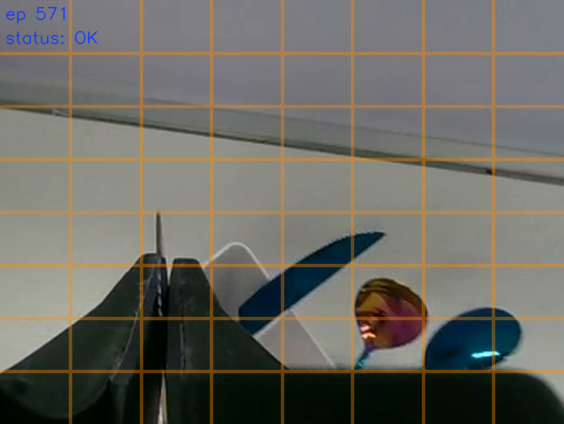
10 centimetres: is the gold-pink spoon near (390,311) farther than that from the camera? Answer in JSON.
{"result": true}
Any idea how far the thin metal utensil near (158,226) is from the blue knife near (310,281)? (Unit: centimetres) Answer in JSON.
{"result_cm": 18.6}
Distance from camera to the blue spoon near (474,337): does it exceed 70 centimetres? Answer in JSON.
{"result": false}
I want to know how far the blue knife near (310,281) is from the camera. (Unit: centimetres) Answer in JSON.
{"result_cm": 35.0}
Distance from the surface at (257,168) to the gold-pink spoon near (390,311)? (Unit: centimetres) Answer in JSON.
{"result_cm": 22.8}
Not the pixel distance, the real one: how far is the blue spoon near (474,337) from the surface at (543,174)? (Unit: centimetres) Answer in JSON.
{"result_cm": 23.5}
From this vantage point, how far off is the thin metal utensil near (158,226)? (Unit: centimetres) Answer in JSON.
{"result_cm": 49.5}
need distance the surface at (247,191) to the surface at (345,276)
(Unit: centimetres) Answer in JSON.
{"result_cm": 10.5}
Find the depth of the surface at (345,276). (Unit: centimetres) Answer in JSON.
{"result_cm": 50.0}
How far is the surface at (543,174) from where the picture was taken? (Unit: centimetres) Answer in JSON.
{"result_cm": 54.6}
